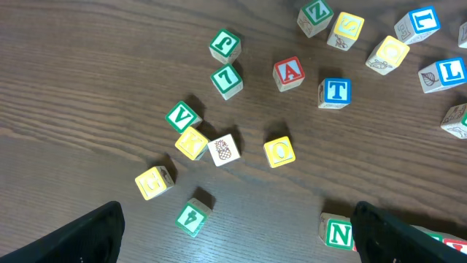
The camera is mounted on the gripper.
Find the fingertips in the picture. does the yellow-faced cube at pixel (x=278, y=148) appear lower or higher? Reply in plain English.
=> In the picture, the yellow-faced cube at pixel (x=278, y=148) appears higher than the fingertips.
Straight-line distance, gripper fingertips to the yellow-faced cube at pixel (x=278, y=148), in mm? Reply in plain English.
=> Straight-line range from the fingertips to the yellow-faced cube at pixel (x=278, y=148): 187 mm.
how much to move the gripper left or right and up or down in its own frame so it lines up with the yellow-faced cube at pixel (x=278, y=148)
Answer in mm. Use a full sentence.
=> To center the yellow-faced cube at pixel (x=278, y=148) on the tool axis, the gripper moves 50 mm to the right and 66 mm down.
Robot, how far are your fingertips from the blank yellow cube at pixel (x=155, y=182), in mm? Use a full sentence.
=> Right now, the blank yellow cube at pixel (x=155, y=182) is 209 mm from the gripper tips.
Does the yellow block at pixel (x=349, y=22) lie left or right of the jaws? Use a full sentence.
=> To line up with the yellow block at pixel (x=349, y=22), the gripper must shift right.
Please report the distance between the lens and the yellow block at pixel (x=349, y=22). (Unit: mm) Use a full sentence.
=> The camera is separated from the yellow block at pixel (x=349, y=22) by 286 mm.
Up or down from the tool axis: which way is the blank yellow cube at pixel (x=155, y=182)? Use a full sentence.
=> In the tool frame, the vertical direction toward the blank yellow cube at pixel (x=155, y=182) is down.
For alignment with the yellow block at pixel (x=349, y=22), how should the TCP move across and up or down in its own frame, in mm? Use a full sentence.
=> In the gripper's frame, pointing the fingers straight at the yellow block at pixel (x=349, y=22) calls for a shift of 139 mm to the right and 66 mm up.
